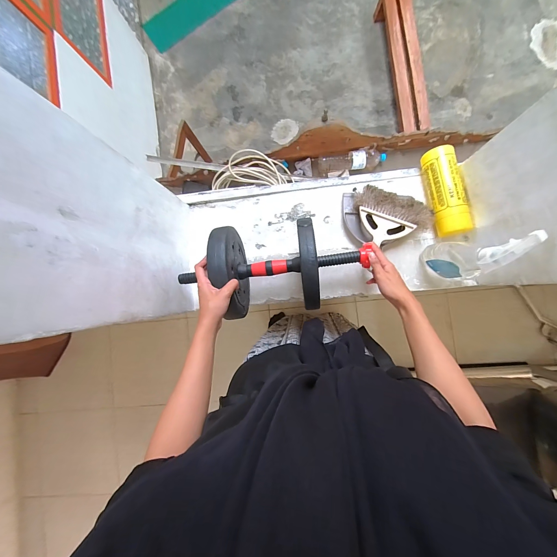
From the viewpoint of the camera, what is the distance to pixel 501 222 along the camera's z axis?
1.603 feet

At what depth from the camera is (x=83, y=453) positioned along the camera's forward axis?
1269 millimetres

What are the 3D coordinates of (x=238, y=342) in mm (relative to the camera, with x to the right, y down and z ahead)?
(-185, 294, 1224)

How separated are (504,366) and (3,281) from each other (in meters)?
1.55

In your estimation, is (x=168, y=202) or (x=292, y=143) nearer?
(x=168, y=202)

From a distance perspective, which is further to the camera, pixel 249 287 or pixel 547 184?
pixel 249 287

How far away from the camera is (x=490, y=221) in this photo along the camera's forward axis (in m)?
0.52

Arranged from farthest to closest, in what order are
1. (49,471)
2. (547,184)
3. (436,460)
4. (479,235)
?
(49,471)
(479,235)
(547,184)
(436,460)

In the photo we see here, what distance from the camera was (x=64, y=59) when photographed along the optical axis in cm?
165.9

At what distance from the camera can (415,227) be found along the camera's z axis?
57.8cm

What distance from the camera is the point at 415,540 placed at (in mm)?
122

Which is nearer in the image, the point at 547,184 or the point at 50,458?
the point at 547,184

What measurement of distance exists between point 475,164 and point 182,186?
4.148ft

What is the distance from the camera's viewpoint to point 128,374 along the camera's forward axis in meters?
1.27

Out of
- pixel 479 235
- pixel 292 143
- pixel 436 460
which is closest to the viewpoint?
pixel 436 460

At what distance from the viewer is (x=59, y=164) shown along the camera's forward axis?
0.32 meters

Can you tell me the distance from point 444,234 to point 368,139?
0.79 metres

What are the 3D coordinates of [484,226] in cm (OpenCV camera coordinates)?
(41.9, -10.6, 53.9)

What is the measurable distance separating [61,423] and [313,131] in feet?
5.76

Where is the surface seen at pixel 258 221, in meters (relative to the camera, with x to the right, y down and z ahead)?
(-0.050, -0.142, 0.659)

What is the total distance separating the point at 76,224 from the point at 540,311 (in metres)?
1.55

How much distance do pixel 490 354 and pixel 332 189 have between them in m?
1.06

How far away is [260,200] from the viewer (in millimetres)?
659
